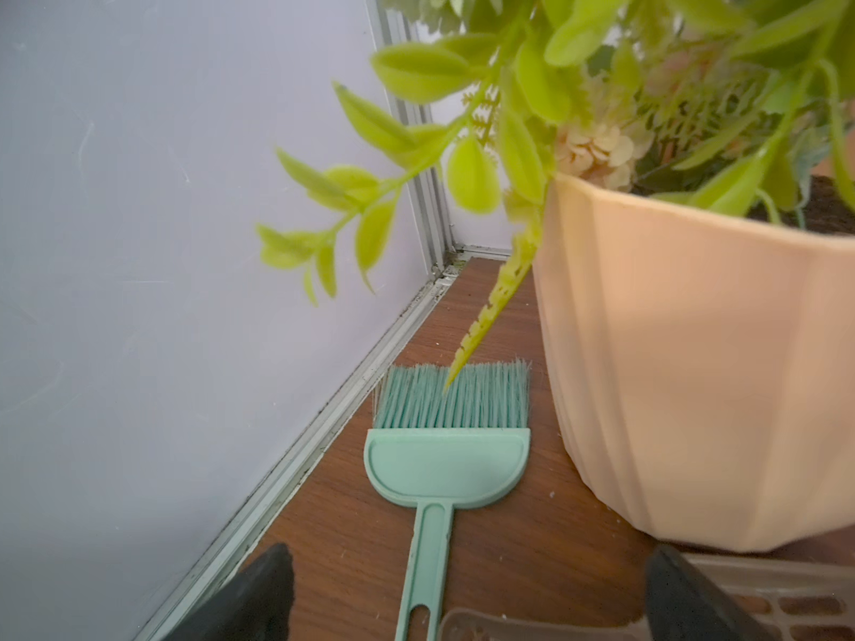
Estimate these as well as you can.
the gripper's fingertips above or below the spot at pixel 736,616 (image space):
Above.
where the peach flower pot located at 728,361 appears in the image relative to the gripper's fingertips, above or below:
Above.
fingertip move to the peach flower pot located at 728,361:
Right: 7.5 centimetres / up: 3.6 centimetres / forward: 2.5 centimetres.
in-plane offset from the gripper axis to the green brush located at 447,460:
Left: 1.2 centimetres / down: 10.2 centimetres.
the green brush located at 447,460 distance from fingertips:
16.2 centimetres.
